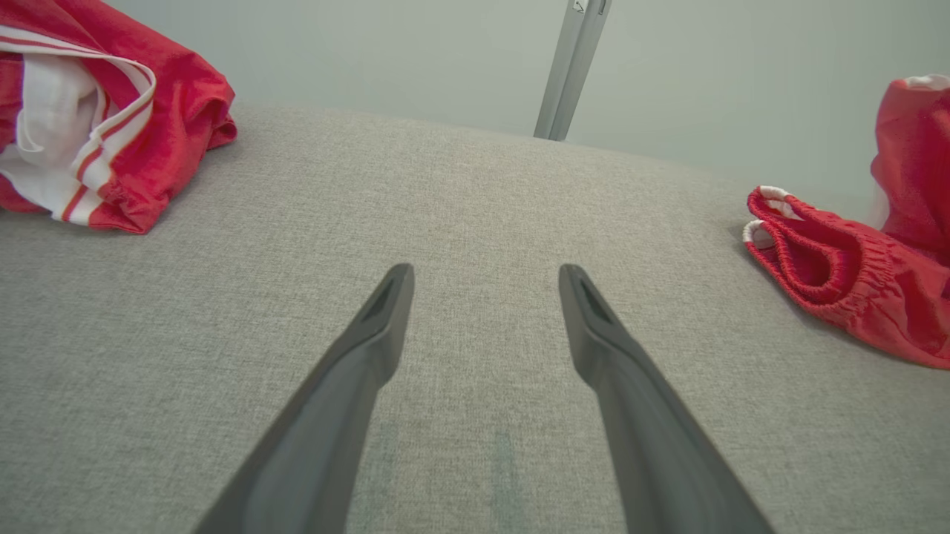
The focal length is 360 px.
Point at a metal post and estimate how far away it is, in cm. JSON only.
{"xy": [571, 66], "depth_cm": 65.4}
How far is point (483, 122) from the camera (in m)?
0.709
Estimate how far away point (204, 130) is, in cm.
24.3
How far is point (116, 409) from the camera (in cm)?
13.6
